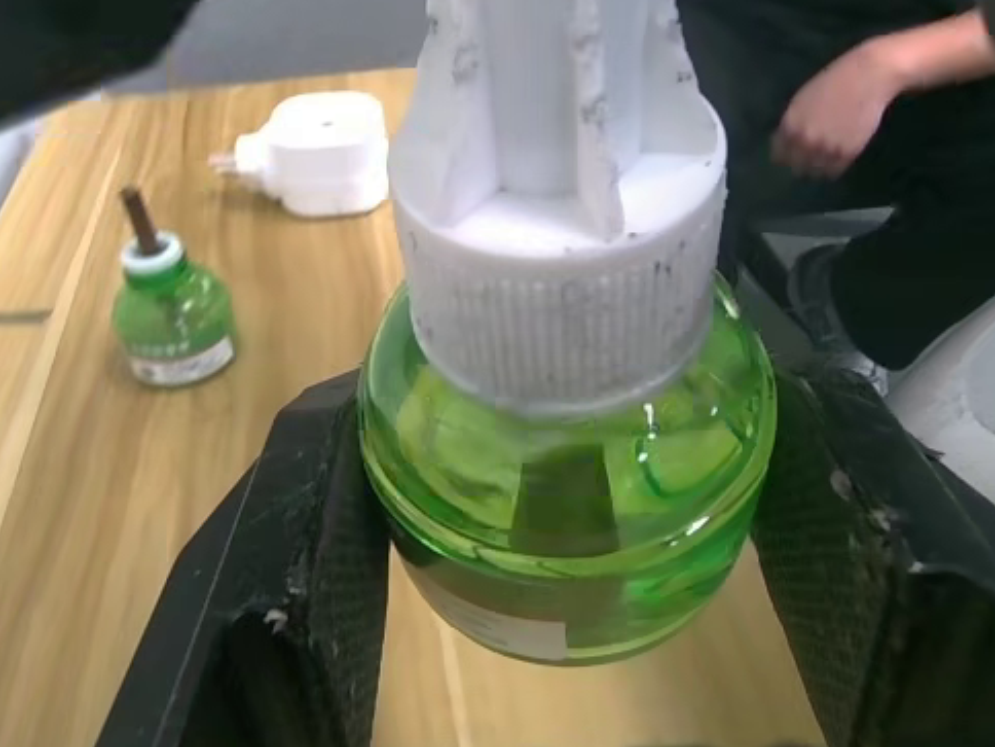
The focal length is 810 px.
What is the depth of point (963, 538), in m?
0.06
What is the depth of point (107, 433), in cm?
29.4
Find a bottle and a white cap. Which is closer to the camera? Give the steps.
Bottle: pixel (173, 319), depth ~ 30.3 cm
White cap: pixel (558, 157), depth ~ 5.6 cm
Compare the depths: 5.6 < 30.3
Closer: white cap
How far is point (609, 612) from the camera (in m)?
0.07
